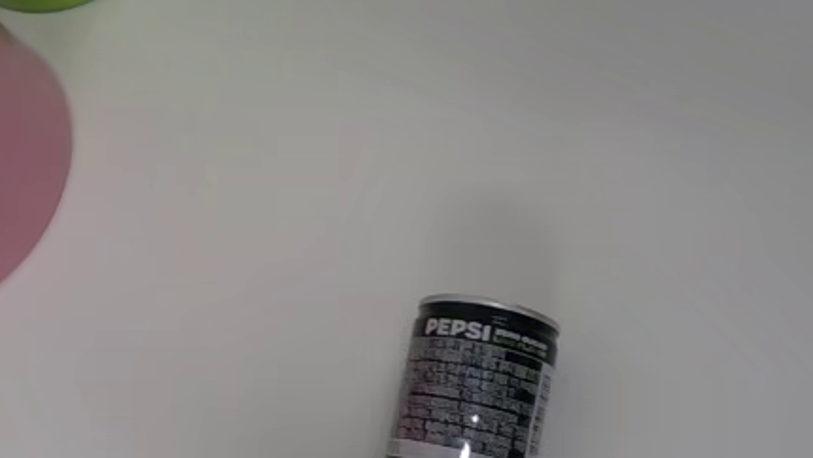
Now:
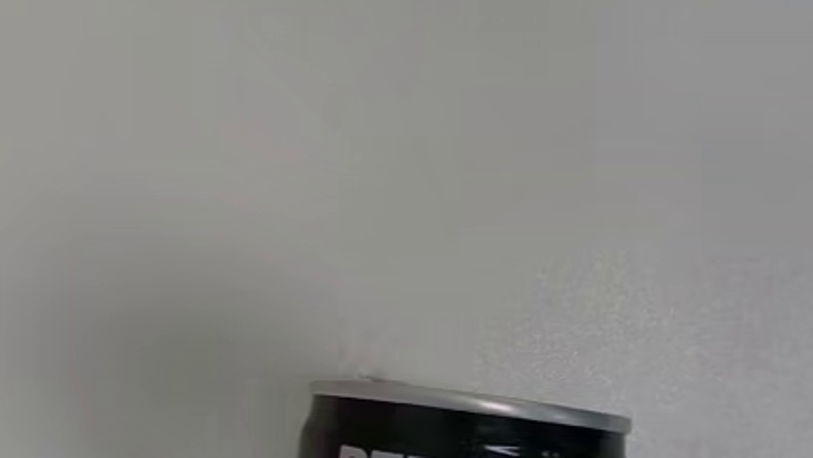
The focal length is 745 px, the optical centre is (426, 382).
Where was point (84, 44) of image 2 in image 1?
[328, 159]
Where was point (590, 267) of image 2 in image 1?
[560, 265]
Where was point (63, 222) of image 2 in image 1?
[311, 241]
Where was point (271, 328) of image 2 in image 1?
[405, 291]
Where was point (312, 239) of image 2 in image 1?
[428, 250]
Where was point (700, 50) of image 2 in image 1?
[620, 163]
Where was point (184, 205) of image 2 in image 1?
[368, 234]
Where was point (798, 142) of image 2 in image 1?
[667, 207]
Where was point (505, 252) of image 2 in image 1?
[519, 258]
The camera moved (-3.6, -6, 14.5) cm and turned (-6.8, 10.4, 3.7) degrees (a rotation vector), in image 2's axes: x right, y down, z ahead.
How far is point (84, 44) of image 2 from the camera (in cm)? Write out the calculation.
Match in image 1: (328, 159)
Lens distortion: small
With the camera's turn undone = (328, 159) rotated by (6.8, -10.4, -3.7) degrees = (159, 58)
Shift in x = 159 − 84 = 75 px
Pixels from centre = 159 − 426 = -267 px
Depth = (focal length × move right − pixels from centre × move ahead) / shift = (745 × (-3.6) − (-267) × 14.5) / 75 = (-2682 − (-3871.5)) / 75 = 1189.5 / 75 = 15.9 cm
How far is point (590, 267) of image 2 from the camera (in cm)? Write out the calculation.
Match in image 1: (560, 265)
Lens distortion: small
With the camera's turn undone = (560, 265) rotated by (6.8, -10.4, -3.7) degrees = (414, 170)
Shift in x = 414 − 590 = -176 px
Pixels from centre = 414 − 426 = -12 px
Depth = (focal length × move right − pixels from centre × move ahead) / shift = (745 × (-3.6) − (-12) × 14.5) / (-176) = (-2682 − (-174)) / (-176) = -2508 / (-176) = 14.2 cm
